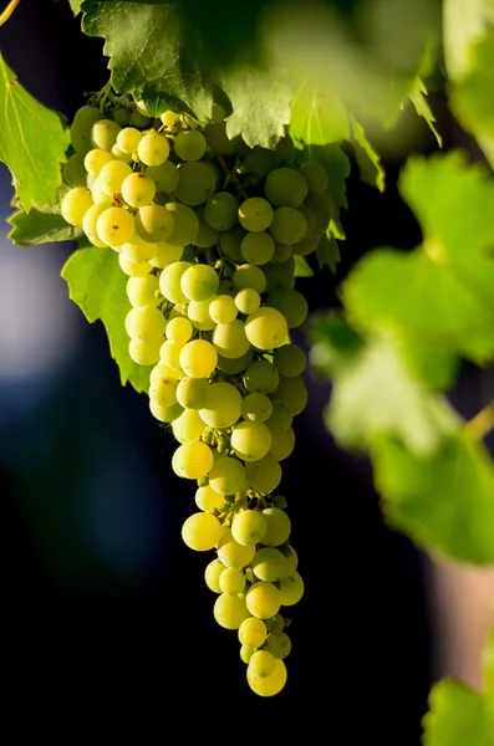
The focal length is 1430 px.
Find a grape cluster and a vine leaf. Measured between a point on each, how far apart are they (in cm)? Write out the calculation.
Grape cluster: pixel (215, 335), depth: about 49.4 cm
Vine leaf: pixel (105, 303), depth: about 58.3 cm
Difference in the image plane: about 5.0 cm
Depth difference = 58.3 - 49.4 = 8.9 cm
Distance = sqrt(difference in the image plane^2 + depth difference^2) = sqrt(5.0^2 + 8.9^2) = 10.2 cm
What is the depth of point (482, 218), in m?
0.325
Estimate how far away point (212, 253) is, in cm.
51.8
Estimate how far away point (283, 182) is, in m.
0.500
